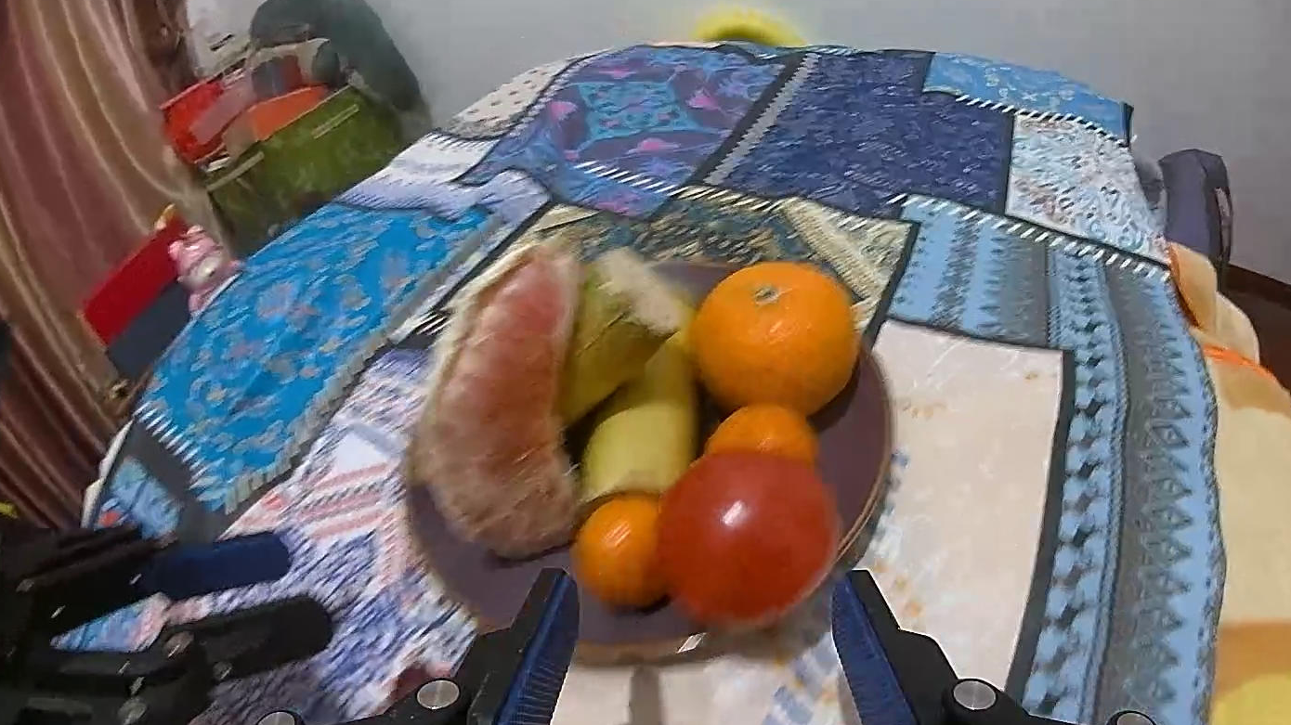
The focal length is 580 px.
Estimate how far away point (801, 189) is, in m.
0.352
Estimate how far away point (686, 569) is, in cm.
14.5
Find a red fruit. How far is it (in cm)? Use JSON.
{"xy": [746, 536], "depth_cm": 13.7}
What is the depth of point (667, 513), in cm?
15.3
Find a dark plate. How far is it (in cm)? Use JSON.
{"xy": [854, 427], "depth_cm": 20.3}
